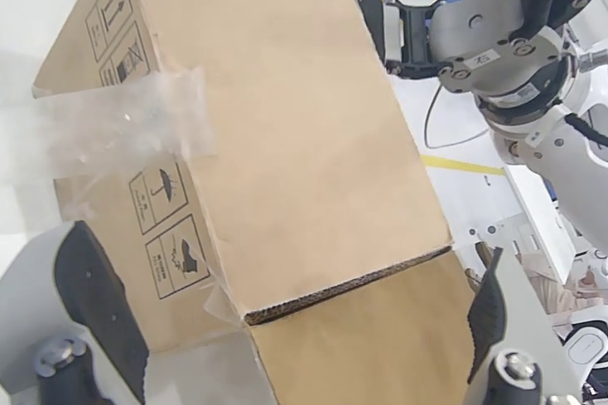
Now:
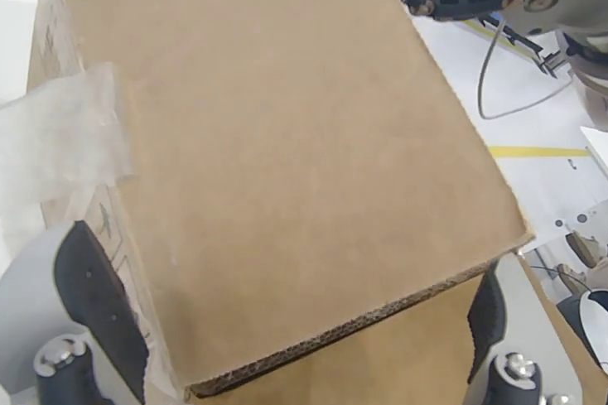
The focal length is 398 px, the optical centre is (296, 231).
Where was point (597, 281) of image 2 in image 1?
hidden
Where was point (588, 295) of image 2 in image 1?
hidden
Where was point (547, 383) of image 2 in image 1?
on the gripper
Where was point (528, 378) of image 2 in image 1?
on the gripper
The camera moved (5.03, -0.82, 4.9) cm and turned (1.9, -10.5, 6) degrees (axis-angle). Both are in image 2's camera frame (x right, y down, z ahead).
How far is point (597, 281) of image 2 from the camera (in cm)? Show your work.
Same point in image 1: hidden, so can't triangulate
Estimated depth ~ 210.1 cm
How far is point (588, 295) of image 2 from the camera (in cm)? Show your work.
Same point in image 1: hidden, so can't triangulate
Estimated depth ~ 178.2 cm
